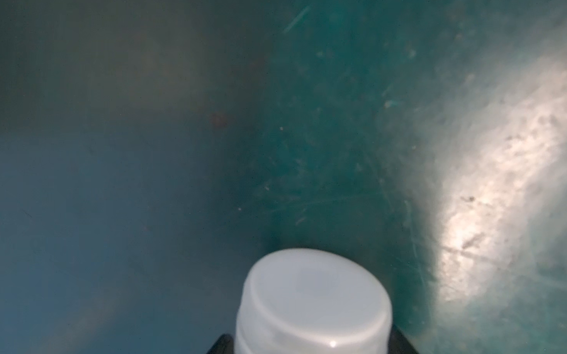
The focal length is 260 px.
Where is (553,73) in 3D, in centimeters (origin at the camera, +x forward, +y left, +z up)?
(5.6, -6.3, 2.3)

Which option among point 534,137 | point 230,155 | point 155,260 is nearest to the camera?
point 534,137

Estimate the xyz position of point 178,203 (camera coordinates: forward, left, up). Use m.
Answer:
(0.101, 0.038, -0.010)

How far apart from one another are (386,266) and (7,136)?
15.4 centimetres

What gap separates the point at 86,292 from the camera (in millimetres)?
136

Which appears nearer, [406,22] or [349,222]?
[406,22]

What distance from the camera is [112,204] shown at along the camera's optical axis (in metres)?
0.111

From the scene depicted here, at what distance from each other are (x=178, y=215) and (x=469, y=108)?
0.101 metres

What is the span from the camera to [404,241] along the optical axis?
0.079 meters

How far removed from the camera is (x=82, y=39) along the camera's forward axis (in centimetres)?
9.2

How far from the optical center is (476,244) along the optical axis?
0.072 meters

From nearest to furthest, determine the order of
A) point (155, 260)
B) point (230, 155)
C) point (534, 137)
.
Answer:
point (534, 137) < point (230, 155) < point (155, 260)

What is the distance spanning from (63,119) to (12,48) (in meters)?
0.025

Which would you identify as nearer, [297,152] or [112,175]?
[297,152]

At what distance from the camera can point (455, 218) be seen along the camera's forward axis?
0.072 meters

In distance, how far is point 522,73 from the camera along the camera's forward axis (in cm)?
5.8

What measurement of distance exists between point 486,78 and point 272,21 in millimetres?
56

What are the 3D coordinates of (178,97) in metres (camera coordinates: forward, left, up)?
(0.088, 0.033, 0.023)

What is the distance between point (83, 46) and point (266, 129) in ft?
0.212

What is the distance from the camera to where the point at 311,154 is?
0.080m

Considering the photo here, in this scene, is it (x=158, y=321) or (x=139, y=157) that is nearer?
(x=139, y=157)

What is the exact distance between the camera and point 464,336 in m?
0.082

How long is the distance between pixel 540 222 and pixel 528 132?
0.025 metres
